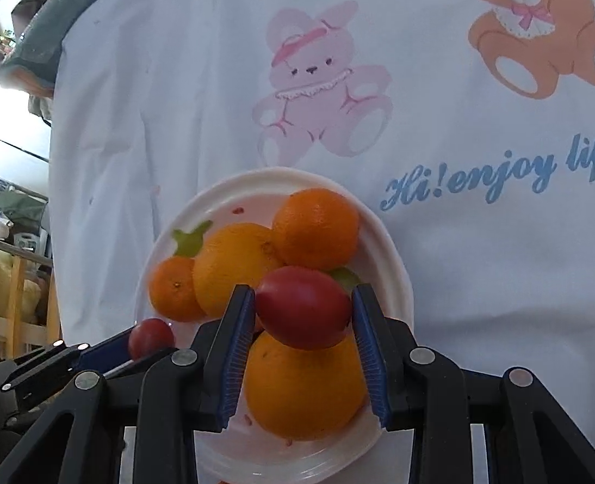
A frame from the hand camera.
Calculate the distance from point (476, 85) to point (427, 81). I need it in metres.
approximately 0.03 m
Calculate the distance from point (398, 140) to point (100, 190). I need it in metres.
approximately 0.32 m
Calculate the distance from point (348, 280) to point (441, 176). I need it in metres.
approximately 0.07 m
What distance is point (398, 140) from the camera at, in metres?
approximately 0.18 m
